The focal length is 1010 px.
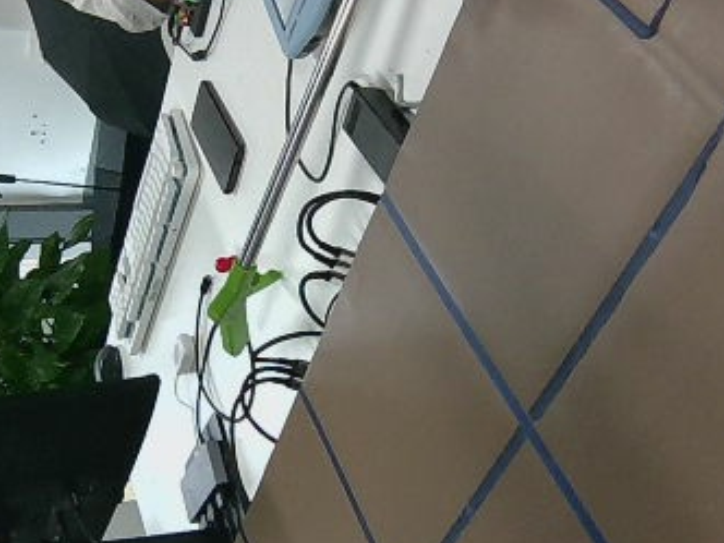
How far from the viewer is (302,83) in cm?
109.4

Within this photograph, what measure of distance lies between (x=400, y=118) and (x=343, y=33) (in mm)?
94

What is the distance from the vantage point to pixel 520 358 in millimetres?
681

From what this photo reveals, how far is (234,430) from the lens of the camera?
1.253 m

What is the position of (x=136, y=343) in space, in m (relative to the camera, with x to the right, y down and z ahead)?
(-0.369, 0.118, 1.632)

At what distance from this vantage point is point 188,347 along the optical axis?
1.430 meters

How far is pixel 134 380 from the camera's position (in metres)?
1.124

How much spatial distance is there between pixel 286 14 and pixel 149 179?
503 mm

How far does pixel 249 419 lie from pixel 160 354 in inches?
17.30

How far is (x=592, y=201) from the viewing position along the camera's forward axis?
0.616 metres

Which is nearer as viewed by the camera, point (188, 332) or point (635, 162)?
point (635, 162)

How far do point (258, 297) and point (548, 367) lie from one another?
583 mm

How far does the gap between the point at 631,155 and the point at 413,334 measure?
25.8cm

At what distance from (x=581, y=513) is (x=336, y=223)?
44.0 centimetres

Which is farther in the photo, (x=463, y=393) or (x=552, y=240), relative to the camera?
(x=463, y=393)

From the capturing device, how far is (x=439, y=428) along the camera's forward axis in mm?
767

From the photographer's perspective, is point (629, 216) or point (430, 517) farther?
point (430, 517)

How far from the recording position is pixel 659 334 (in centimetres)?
57.4

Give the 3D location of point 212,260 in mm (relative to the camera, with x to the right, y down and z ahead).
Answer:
(-200, -15, 1348)

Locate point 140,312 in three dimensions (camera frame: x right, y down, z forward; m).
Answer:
(-0.348, 0.065, 1.574)

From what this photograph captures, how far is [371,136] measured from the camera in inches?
36.19

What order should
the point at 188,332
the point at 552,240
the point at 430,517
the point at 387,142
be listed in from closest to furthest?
the point at 552,240 < the point at 430,517 < the point at 387,142 < the point at 188,332

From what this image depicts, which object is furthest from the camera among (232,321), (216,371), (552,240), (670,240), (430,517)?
(216,371)
